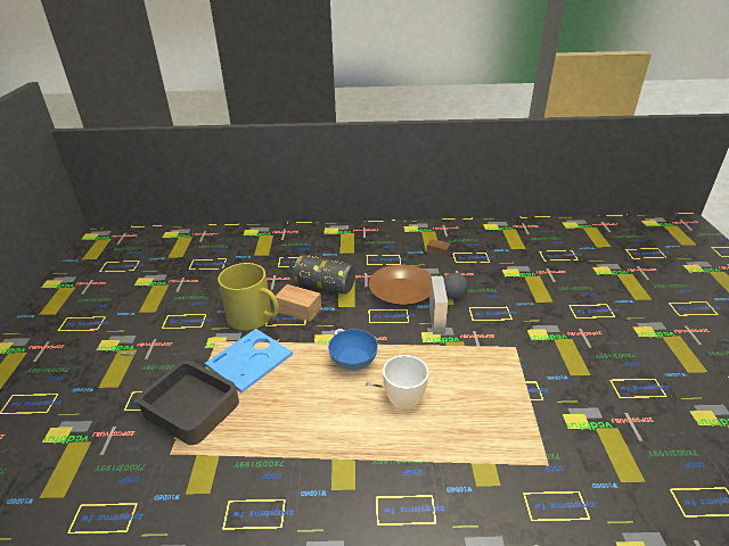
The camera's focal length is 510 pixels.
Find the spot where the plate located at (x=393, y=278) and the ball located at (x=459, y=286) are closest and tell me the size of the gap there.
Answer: Around 1.2 cm
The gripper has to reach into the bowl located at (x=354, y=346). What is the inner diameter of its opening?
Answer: Around 8.6 cm
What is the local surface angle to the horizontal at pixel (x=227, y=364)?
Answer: Around 1°
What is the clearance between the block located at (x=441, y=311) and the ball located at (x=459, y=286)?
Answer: Around 1.9 cm
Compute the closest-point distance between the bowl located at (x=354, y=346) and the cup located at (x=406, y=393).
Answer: Around 4.3 cm
